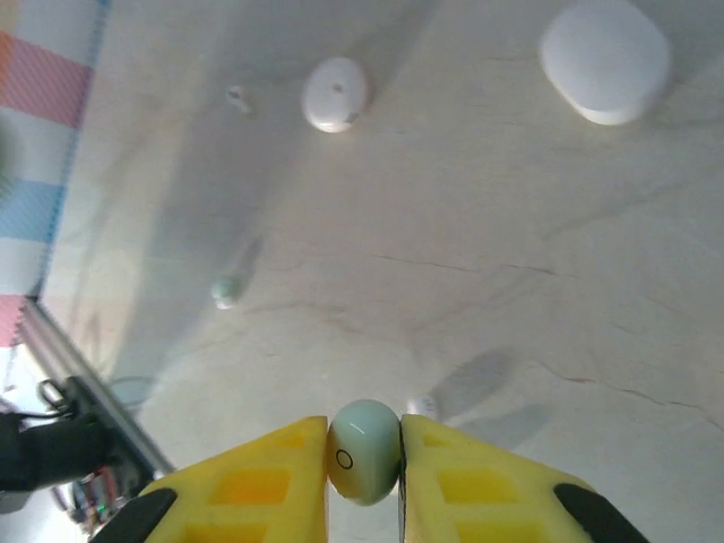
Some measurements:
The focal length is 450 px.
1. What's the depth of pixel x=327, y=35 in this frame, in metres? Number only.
0.33
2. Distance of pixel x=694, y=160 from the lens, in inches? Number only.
8
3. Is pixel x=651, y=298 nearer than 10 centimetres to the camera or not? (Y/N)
N.
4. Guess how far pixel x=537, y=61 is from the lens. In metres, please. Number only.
0.24
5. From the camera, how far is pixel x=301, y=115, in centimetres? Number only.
34
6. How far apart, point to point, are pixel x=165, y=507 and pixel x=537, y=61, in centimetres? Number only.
26
